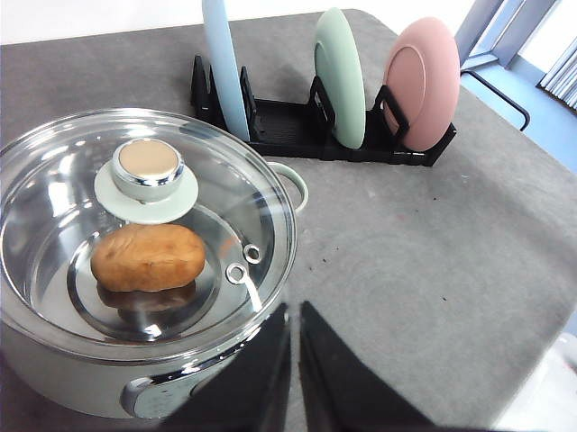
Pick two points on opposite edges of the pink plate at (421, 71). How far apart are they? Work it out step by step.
Real size ≈ 19.4 cm
Edges: (421, 19), (421, 150)
Apparent size = 150 − 19 = 131 px
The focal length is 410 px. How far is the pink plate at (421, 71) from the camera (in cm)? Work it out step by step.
Distance from the camera = focal length × real size ÷ apparent size = 410 × 19.4 ÷ 131 = 60.7 cm
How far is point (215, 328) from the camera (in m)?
0.30
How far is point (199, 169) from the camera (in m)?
0.42
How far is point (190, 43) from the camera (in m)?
0.76
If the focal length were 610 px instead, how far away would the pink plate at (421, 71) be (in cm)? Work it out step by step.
Distance from the camera = focal length × real size ÷ apparent size = 610 × 19.4 ÷ 131 = 90.3 cm
